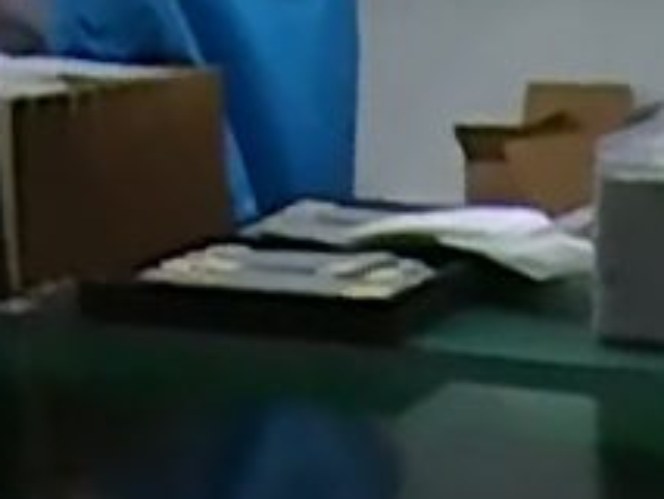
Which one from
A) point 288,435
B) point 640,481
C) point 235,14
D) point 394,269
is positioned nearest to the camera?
point 640,481

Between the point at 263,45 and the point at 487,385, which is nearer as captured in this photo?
the point at 487,385

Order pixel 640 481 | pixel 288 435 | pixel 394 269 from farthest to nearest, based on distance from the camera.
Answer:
pixel 288 435 > pixel 394 269 > pixel 640 481

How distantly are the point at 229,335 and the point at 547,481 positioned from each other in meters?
0.327

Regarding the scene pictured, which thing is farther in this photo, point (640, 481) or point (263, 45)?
point (263, 45)

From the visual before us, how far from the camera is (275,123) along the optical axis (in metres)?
2.133

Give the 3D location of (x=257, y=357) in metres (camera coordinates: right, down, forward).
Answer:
(-0.072, 0.104, 1.695)

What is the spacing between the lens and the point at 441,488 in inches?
64.74

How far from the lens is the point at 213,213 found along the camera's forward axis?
78.49 inches

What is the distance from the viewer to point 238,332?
1.652 meters

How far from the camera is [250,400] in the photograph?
5.804ft

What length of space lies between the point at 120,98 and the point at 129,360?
13.19 inches

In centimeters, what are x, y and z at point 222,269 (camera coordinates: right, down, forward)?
(-10.0, 1.9, 161.5)

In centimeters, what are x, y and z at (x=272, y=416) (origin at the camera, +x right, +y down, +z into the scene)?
(-6.1, 17.1, 180.0)

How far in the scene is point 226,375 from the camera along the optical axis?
1706 mm

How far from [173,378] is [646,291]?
486mm

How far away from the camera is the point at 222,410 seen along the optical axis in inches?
69.13

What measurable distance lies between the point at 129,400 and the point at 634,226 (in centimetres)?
52.9

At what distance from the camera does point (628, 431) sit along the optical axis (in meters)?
1.395

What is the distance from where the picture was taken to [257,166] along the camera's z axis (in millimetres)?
2141

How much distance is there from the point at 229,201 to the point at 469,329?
547 mm

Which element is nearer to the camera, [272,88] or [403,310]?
[403,310]

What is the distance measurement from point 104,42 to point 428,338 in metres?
0.823
